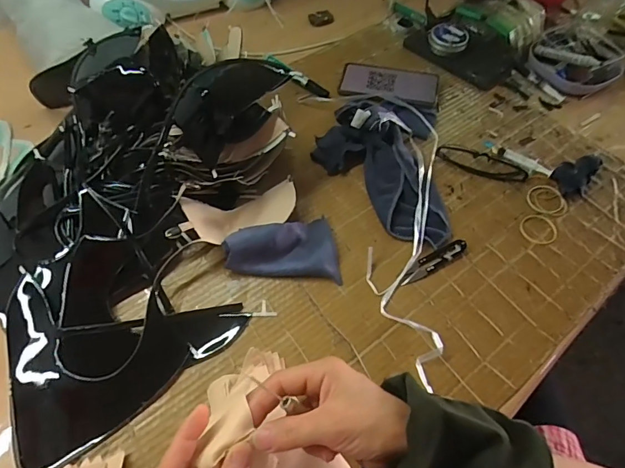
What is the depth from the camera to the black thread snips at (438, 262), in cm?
54.1
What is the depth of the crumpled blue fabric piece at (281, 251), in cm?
52.8
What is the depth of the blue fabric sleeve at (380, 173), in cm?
59.8
